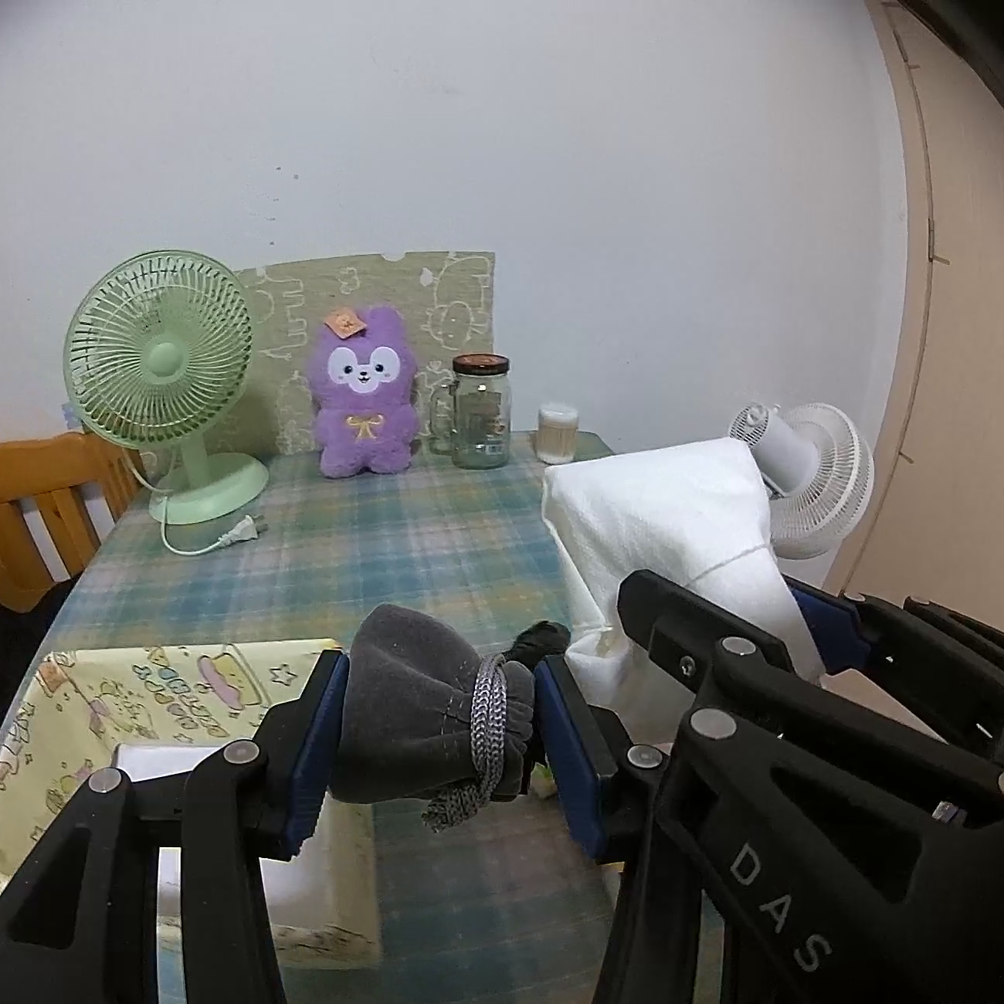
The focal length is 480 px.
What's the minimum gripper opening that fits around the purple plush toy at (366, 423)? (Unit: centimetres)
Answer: 12.6 cm
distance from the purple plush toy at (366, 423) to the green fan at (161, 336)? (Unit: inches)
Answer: They're about 10.7 in apart.
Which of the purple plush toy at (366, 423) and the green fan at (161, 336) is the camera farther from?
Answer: It's the purple plush toy.
